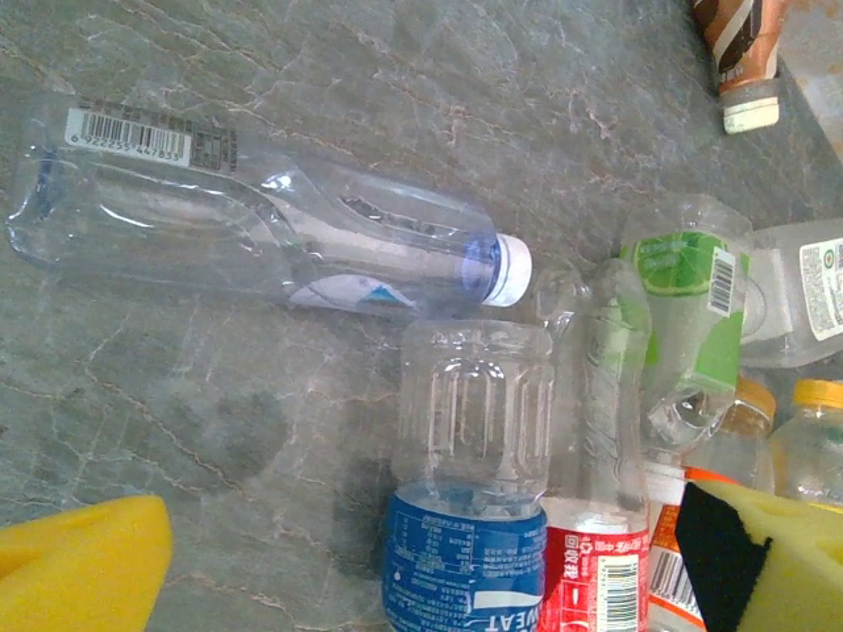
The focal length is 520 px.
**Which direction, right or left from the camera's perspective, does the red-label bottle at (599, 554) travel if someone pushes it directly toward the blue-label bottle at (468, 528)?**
left

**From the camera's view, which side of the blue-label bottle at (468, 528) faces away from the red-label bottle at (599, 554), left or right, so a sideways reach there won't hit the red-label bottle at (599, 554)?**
left

